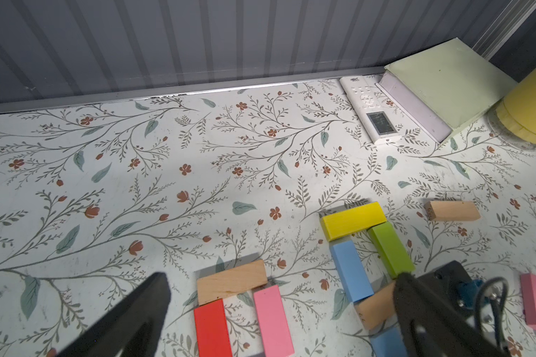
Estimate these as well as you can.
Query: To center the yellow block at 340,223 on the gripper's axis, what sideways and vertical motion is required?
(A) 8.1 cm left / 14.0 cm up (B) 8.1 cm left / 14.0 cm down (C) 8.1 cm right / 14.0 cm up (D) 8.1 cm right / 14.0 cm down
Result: D
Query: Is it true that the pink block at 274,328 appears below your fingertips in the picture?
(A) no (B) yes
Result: B
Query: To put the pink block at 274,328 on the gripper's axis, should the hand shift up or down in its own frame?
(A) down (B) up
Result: A
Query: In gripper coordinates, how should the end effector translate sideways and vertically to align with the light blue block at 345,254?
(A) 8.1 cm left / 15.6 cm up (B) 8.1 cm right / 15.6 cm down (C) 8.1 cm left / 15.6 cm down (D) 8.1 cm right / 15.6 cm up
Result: B
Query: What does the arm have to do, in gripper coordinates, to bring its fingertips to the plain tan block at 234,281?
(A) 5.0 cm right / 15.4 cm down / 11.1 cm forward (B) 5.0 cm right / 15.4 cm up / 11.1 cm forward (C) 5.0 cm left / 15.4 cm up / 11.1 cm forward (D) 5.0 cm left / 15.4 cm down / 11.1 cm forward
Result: D
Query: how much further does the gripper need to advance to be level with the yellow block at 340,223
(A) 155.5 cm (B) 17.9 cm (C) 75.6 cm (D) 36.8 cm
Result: B
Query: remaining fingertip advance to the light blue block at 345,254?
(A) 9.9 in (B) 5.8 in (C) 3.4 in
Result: B
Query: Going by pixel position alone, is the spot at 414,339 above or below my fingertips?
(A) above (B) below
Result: B
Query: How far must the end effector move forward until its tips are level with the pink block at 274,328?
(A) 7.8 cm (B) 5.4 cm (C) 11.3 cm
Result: A
